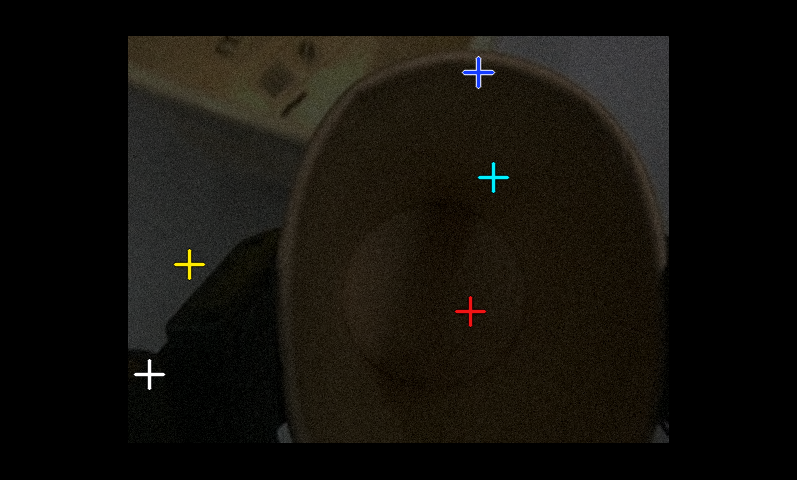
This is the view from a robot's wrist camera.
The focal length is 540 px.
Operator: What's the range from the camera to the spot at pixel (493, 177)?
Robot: The spot at pixel (493, 177) has a depth from the camera of 4.9 inches.
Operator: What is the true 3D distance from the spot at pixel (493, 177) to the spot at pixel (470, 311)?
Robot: Taking depth into account, the spot at pixel (493, 177) and the spot at pixel (470, 311) are 1.8 inches apart.
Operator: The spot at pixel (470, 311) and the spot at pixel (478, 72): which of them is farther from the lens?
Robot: Comparing how far the spot at pixel (470, 311) and the spot at pixel (478, 72) are from the camera, the farther is the spot at pixel (470, 311).
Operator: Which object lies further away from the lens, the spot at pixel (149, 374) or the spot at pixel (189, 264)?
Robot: Depth comparison of the spot at pixel (149, 374) and the spot at pixel (189, 264): the farther is the spot at pixel (189, 264).
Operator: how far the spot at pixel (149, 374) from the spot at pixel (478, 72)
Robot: The estimated distance from the spot at pixel (478, 72) to the spot at pixel (149, 374) is 2.5 inches.
